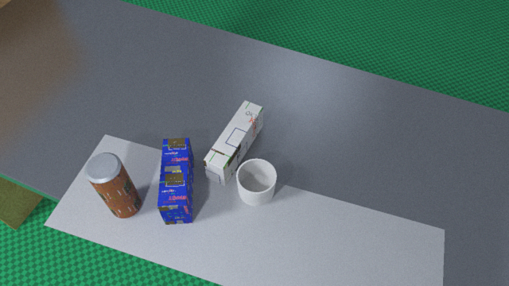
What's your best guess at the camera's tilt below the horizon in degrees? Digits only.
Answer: 55
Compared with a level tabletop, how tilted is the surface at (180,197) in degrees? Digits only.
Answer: 0
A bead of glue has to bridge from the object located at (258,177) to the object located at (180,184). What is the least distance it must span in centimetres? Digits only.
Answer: 8
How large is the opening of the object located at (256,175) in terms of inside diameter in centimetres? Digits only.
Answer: 6
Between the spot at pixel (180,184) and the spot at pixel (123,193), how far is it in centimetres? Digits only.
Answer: 9
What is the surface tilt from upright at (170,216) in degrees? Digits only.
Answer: 0
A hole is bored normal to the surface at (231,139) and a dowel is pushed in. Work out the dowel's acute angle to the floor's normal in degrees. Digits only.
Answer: 0
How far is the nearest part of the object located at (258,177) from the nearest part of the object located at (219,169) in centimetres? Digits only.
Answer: 2
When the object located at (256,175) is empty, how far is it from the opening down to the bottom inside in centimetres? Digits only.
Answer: 5
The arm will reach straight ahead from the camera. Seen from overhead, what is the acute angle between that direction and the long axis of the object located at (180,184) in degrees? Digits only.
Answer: 4
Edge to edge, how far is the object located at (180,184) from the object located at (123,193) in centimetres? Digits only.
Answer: 4
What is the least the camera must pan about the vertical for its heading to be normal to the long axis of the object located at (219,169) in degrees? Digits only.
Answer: 63
